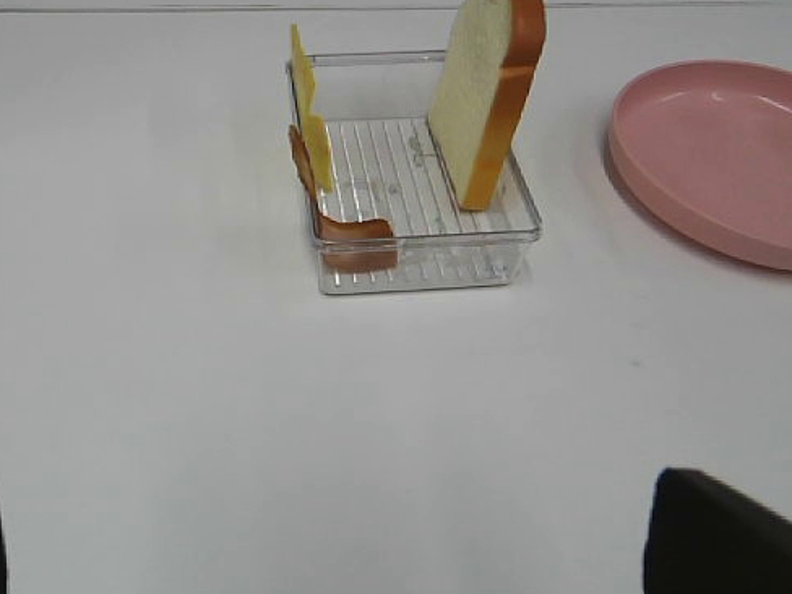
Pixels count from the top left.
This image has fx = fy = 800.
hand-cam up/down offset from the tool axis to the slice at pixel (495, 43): up: 2 inches
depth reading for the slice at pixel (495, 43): 18 inches
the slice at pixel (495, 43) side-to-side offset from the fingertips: right: 4 inches
